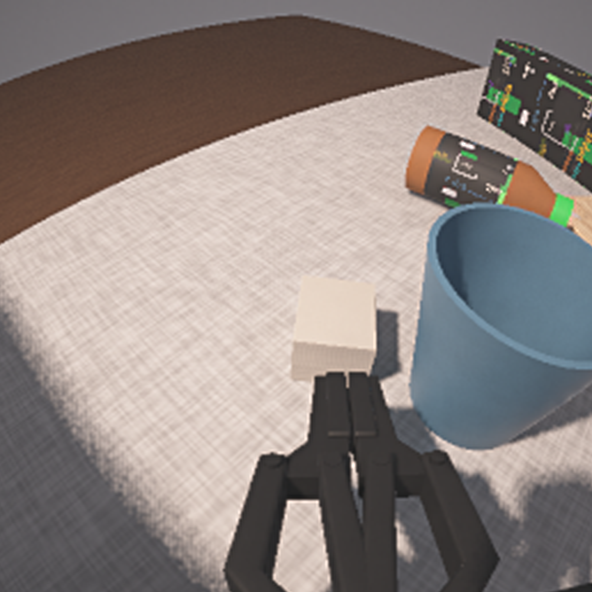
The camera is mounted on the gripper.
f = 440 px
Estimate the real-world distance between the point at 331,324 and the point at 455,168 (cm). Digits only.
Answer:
16.2
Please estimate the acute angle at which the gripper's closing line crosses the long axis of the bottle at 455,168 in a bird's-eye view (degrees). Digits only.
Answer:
30
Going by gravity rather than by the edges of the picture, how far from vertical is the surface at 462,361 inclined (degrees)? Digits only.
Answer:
10
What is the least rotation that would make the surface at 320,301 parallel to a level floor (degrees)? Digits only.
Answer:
0
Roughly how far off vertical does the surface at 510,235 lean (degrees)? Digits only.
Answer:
10
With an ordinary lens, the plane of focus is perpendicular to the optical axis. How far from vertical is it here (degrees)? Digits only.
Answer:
45
